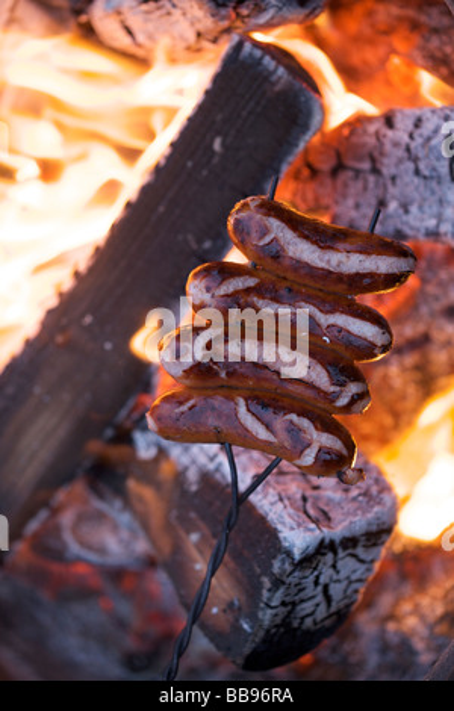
The skewer wire or the charred log at column 265, row 546, farther from camera?

Between the skewer wire and the charred log at column 265, row 546, the one lying at greater depth is the charred log.

What's the real length of the grilled sausage at column 258, row 427, longest dimension? Measure in inches.

The estimated length of the grilled sausage at column 258, row 427 is 4.5 inches.

Does the charred log at column 265, row 546 have a width larger than 10 inches? (yes/no)

No

Judging by the image, how wide do you think the grilled sausage at column 258, row 427 is? Measure in inches.

To fit around the grilled sausage at column 258, row 427, the fingers should spread 1.2 inches.

The grilled sausage at column 258, row 427 is how far from the camera? Measure in inches.

The grilled sausage at column 258, row 427 lies at roughly 15.8 inches from the camera.

